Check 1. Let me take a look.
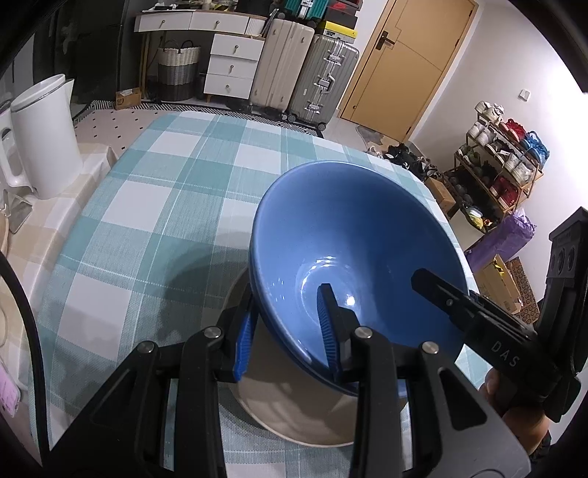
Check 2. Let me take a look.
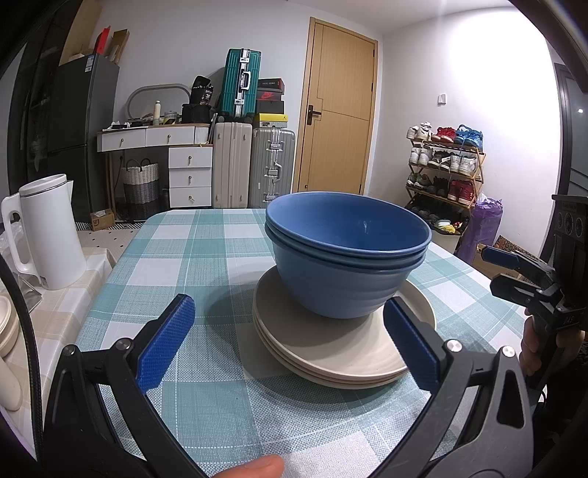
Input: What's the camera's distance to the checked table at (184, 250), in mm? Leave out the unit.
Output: 392
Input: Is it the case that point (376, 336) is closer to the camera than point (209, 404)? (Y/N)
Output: N.
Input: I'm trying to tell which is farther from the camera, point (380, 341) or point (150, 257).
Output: point (150, 257)
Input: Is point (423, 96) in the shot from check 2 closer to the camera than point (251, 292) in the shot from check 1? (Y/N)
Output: N.
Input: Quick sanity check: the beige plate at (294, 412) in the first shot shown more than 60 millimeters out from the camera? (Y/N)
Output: Y.
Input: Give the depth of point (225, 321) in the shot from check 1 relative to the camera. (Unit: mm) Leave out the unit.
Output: 81
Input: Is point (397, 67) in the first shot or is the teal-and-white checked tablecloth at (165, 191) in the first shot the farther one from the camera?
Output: point (397, 67) in the first shot
